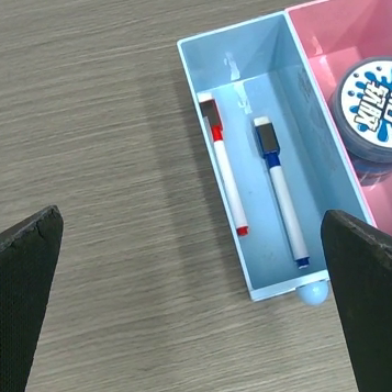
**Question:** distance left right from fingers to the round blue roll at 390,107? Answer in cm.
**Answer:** right by 11.3

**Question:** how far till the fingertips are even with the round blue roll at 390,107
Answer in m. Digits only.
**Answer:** 0.107

